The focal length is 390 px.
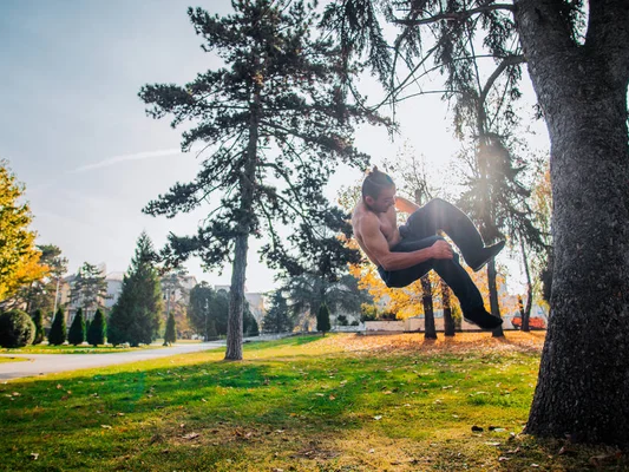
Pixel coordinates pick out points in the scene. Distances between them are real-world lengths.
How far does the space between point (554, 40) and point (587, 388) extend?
3.79 meters

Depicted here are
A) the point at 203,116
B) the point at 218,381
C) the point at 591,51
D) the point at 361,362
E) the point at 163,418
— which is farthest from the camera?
the point at 203,116

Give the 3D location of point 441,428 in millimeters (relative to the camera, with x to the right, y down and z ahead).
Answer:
(1534, 2328, 4719)

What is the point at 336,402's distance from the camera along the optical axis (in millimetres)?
6610

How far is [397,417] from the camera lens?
5.47m

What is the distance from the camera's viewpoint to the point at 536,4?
464 centimetres

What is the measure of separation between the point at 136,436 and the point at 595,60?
22.5ft

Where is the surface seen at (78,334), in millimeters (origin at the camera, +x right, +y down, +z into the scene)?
(-21770, 9087, 35375)

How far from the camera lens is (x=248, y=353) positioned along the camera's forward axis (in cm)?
2182

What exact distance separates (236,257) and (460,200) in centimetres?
1183

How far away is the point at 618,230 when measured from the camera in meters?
3.95

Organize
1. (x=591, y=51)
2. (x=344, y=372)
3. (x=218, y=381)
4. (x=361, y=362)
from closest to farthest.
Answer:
1. (x=591, y=51)
2. (x=218, y=381)
3. (x=344, y=372)
4. (x=361, y=362)

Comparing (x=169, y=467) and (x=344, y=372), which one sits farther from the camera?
(x=344, y=372)

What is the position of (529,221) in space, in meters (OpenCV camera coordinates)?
(2.92, -0.20, 5.35)

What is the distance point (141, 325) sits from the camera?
3710 cm

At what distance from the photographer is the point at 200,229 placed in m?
14.9

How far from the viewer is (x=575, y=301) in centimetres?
395

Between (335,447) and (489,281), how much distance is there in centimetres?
2038

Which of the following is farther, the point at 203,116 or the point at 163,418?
the point at 203,116

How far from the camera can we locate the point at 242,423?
5394mm

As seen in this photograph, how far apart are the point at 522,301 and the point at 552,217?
30.8 metres

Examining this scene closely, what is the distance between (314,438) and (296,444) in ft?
1.00

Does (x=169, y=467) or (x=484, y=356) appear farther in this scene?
(x=484, y=356)
